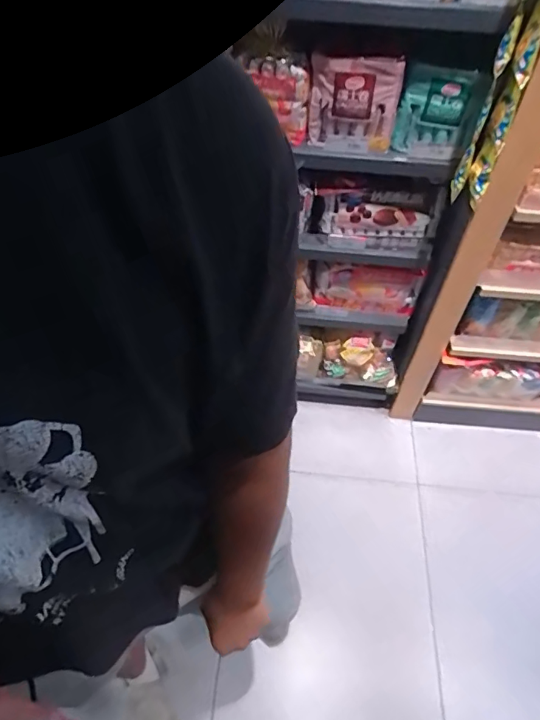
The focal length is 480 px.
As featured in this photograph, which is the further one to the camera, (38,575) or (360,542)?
(360,542)

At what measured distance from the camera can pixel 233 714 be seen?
1.236 metres

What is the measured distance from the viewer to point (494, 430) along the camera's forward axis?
5.575 feet

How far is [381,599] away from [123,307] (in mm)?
1440

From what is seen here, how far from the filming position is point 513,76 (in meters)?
0.828

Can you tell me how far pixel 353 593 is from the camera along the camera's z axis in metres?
1.445

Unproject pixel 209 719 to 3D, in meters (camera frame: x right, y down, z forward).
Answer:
(-0.154, 0.914, 1.221)

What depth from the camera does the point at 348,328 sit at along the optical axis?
5.015ft

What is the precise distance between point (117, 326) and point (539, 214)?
104.7 cm

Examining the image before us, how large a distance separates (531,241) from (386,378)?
0.616 meters

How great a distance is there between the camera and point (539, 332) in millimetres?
1318

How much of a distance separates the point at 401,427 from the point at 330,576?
1.802 feet

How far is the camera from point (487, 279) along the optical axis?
118.5cm

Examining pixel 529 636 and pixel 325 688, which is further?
pixel 529 636

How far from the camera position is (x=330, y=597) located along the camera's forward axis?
4.744ft

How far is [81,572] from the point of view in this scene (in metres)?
0.368

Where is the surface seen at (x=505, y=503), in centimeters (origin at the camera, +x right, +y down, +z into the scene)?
(82.3, 50.0, 167.4)

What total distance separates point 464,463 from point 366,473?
380mm

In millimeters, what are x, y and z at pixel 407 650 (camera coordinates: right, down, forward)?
(382, 809, 1335)

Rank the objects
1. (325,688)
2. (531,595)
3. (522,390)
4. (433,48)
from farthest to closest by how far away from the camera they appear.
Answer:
1. (531,595)
2. (522,390)
3. (325,688)
4. (433,48)

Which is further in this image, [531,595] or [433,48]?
[531,595]

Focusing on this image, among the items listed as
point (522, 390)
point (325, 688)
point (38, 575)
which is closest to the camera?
point (38, 575)

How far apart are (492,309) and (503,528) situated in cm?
86.1
